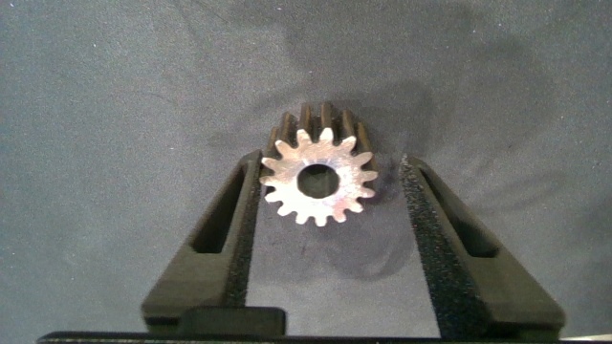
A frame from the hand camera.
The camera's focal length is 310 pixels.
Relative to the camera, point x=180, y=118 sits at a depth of 0.126 m.
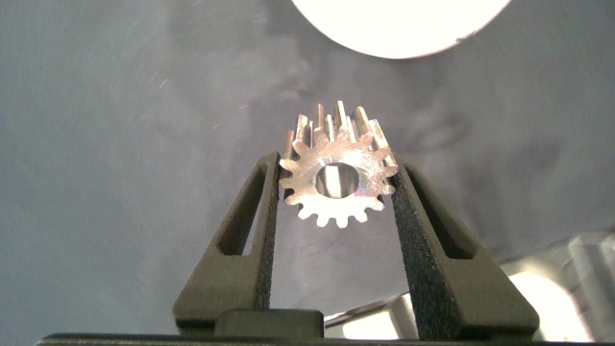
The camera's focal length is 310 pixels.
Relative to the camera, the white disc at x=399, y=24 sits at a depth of 0.181 m.
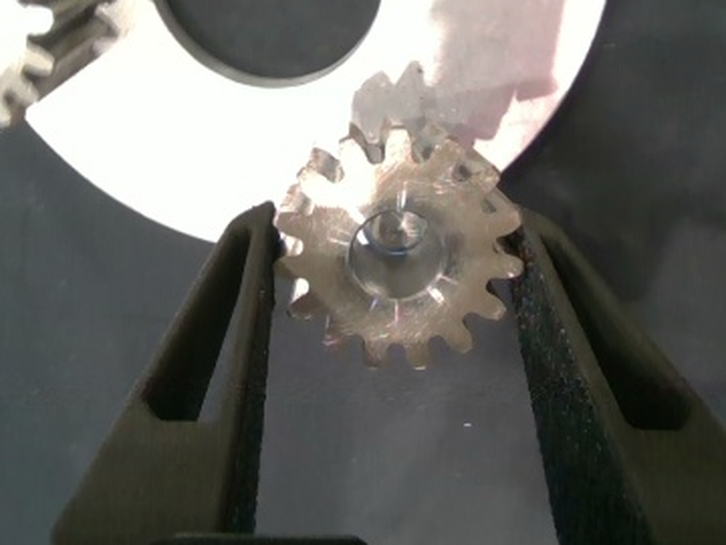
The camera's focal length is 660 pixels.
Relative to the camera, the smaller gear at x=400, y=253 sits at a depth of 0.114 m.
